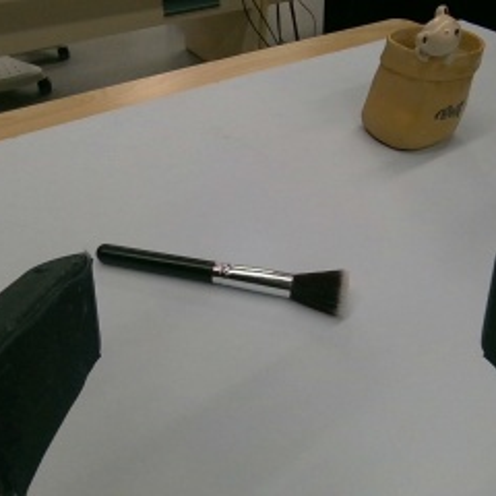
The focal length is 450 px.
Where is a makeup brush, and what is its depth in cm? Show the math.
Location: (315, 290)
Edges: (137, 270), (344, 294)
Size in pixels = sqrt((344 - 137)^2 + (294 - 270)^2) = 208 px
Actual size ≈ 12.1 cm
Depth = focal length * actual size / size in pixels = 450 * 12.1 / 208 = 26.2 cm
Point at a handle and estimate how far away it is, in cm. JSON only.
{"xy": [193, 269], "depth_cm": 26.1}
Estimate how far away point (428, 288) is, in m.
0.26
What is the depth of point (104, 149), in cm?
36.8
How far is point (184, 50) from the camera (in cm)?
210.1
